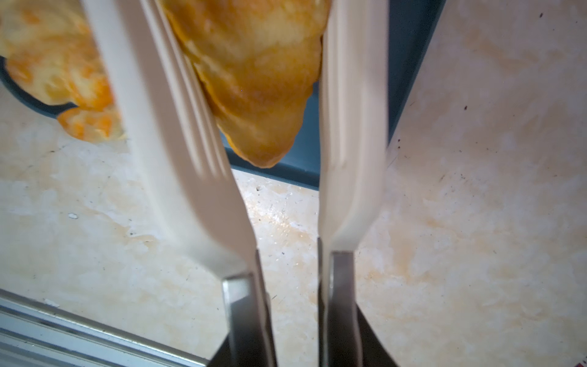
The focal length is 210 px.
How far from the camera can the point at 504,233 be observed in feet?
0.64

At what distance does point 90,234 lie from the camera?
0.18 metres

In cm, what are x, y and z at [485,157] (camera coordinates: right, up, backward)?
(15.7, 1.7, -17.2)

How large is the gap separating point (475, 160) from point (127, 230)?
30.8 cm

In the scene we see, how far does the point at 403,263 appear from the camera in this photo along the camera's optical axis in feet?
0.66

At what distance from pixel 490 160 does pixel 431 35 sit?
112 mm

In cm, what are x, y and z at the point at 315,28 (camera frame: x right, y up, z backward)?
(0.5, 4.2, -6.2)

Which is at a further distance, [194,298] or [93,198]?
[194,298]

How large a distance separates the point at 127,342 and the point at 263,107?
0.29 m

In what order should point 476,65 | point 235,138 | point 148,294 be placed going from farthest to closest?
point 148,294, point 476,65, point 235,138

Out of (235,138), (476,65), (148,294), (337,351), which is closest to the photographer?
(337,351)

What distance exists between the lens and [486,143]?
0.17 metres

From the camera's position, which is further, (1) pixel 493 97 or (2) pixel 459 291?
(2) pixel 459 291

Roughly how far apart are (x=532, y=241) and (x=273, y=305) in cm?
26.1

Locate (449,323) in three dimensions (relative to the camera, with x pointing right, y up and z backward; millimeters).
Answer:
(168, -150, -228)

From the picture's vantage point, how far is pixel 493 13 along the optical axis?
142 mm

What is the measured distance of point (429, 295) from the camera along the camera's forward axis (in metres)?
0.21

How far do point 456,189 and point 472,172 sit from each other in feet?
0.06

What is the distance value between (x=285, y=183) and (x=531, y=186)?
218mm

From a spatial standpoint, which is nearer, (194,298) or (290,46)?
(290,46)

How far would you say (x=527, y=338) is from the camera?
0.24 meters

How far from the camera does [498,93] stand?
6.21 inches

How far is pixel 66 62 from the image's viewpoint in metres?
0.10
